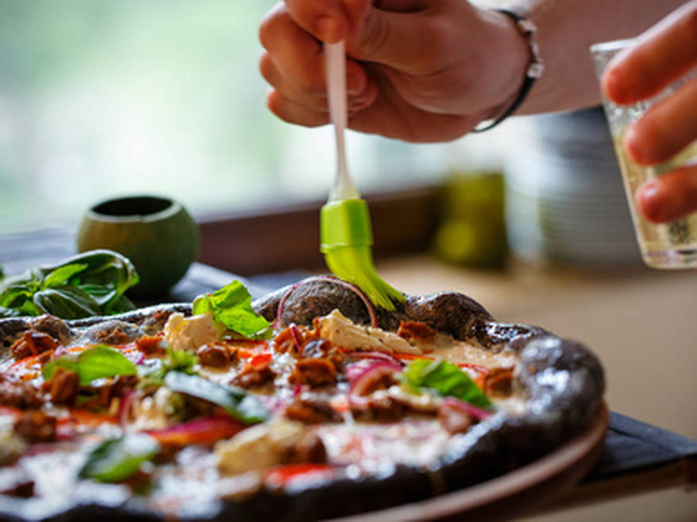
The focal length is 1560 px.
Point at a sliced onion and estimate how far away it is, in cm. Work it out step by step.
Position in the image: (336, 282)
Endpoints: (282, 295), (374, 306)
Span in pixels = sqrt((374 - 282)^2 + (306 - 295)^2) = 93 px
Real span ≈ 4.5 cm
Distance from the camera = focal length * real span / span in pixels = 1560 * 4.5 / 93 = 75.5 cm
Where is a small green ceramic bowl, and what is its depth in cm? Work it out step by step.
Position in the image: (143, 239)
Endpoints: (85, 214), (194, 261)
Span in pixels = sqrt((194 - 85)^2 + (261 - 214)^2) = 119 px
Real span ≈ 7.1 cm
Distance from the camera = focal length * real span / span in pixels = 1560 * 7.1 / 119 = 93.1 cm
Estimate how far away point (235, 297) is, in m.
0.765
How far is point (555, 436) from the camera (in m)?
0.625
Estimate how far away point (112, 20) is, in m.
1.289
